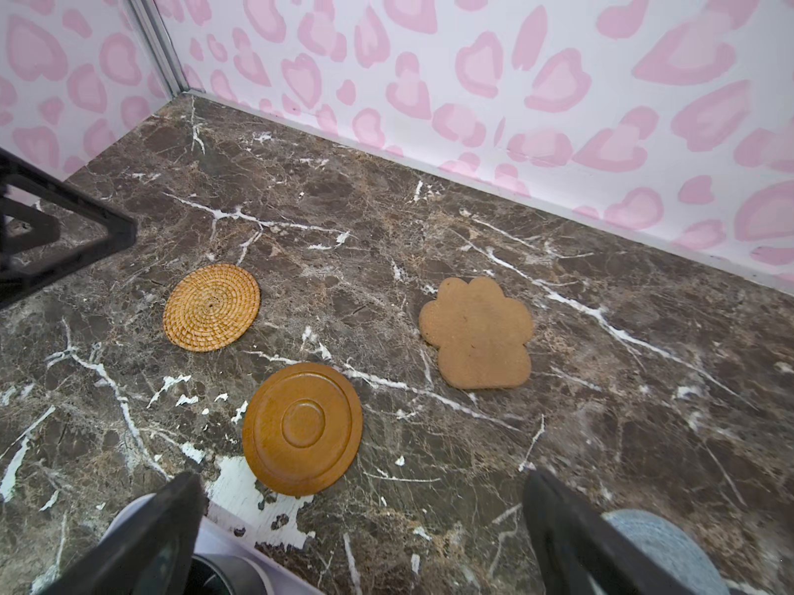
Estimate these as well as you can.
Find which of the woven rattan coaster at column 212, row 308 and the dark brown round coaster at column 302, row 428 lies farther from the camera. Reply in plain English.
Measured from the camera, the farther of the woven rattan coaster at column 212, row 308 and the dark brown round coaster at column 302, row 428 is the woven rattan coaster.
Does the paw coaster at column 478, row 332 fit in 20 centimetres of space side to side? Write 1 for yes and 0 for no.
1
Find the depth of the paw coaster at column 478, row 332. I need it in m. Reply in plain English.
Looking through the camera, the paw coaster at column 478, row 332 is about 0.349 metres away.
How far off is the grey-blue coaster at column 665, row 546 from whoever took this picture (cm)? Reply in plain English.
Looking through the camera, the grey-blue coaster at column 665, row 546 is about 25.5 centimetres away.
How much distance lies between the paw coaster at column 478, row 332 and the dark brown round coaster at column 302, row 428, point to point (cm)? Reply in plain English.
The actual distance between the paw coaster at column 478, row 332 and the dark brown round coaster at column 302, row 428 is close to 19.6 centimetres.
